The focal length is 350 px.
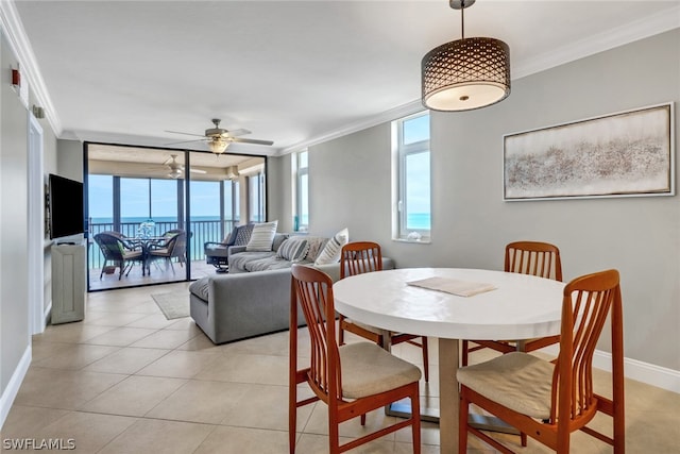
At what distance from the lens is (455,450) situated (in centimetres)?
159

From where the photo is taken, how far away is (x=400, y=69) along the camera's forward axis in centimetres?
300

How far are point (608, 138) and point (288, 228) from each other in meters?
5.22

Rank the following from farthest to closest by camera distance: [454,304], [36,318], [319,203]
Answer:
[319,203] → [36,318] → [454,304]

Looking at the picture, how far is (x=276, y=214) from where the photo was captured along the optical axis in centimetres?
694

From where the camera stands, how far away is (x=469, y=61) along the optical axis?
68.4 inches

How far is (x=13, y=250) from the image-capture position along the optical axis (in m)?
2.27

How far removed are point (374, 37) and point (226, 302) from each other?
8.03ft

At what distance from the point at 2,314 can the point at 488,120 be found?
149 inches

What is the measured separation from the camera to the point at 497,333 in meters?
1.22

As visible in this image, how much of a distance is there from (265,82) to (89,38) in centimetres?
133

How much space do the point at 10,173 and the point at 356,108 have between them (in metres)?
3.14

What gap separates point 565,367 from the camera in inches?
43.3

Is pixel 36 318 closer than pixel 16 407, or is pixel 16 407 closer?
pixel 16 407

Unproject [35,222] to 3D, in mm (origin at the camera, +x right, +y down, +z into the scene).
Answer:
(-2964, -41, 3402)

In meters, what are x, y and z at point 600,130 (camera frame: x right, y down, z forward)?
(1.84, -0.68, 2.47)

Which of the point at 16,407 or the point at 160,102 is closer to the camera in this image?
the point at 16,407

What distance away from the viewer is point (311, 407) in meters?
2.12

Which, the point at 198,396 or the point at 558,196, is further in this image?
the point at 558,196

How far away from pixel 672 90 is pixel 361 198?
3146 mm

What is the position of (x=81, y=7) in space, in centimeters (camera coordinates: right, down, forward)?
(-154, -130, 208)

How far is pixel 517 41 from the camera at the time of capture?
254cm

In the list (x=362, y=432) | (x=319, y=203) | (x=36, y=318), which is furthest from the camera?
(x=319, y=203)
